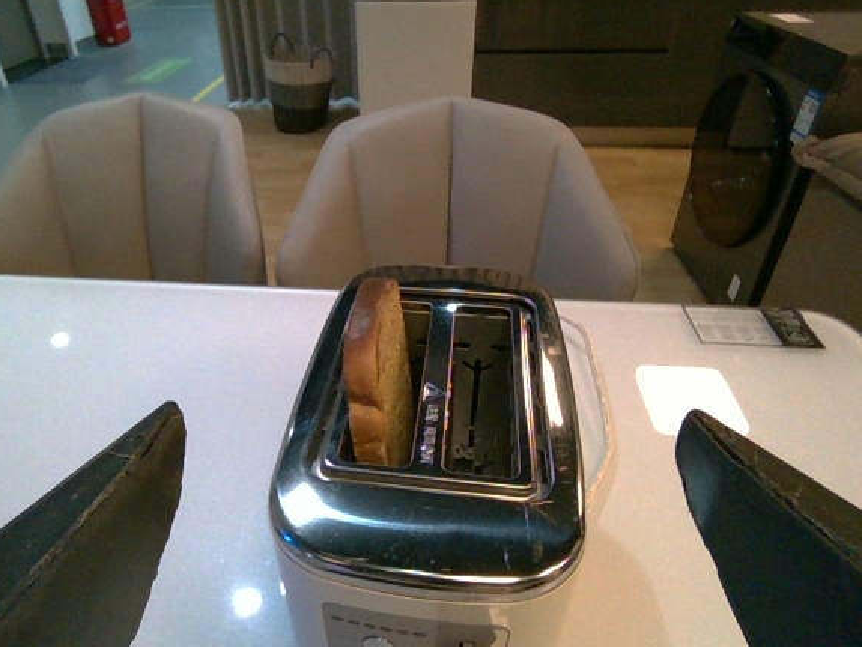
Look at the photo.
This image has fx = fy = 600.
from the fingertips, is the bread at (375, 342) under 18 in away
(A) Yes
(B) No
A

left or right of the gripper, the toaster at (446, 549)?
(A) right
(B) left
A

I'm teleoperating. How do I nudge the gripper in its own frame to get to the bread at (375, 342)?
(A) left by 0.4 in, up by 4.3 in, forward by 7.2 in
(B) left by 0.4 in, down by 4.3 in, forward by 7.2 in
B

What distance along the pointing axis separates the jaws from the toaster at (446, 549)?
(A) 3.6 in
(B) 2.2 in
A

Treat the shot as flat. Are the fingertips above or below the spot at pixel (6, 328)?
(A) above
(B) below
B

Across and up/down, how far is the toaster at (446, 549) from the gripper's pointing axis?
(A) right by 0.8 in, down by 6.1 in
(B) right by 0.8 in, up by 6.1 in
A

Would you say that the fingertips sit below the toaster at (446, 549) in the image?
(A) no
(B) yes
A

